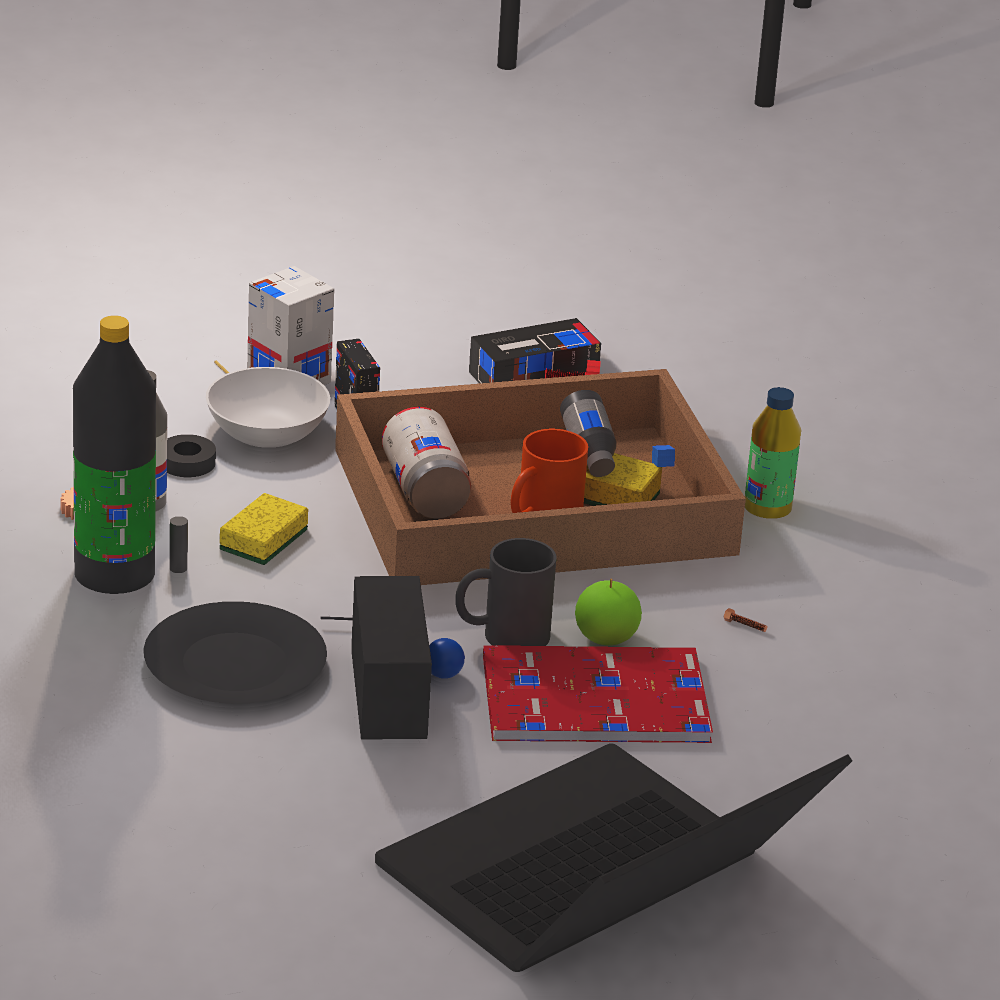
[INFO] distance camera to the box at (391, 657) (feet): 11
[INFO] pixel (246, 827) or pixel (937, 191) farther away: pixel (937, 191)
[INFO] nearer the camera, pixel (549, 363) or the laptop at (573, 840): laptop at (573, 840)
[INFO] range to the plate at (235, 652) (feet): 12
[INFO] pixel (937, 191)–the laptop at (573, 840) distance (feet): 5
[INFO] pixel (588, 906) distance from viewpoint (feet): 10
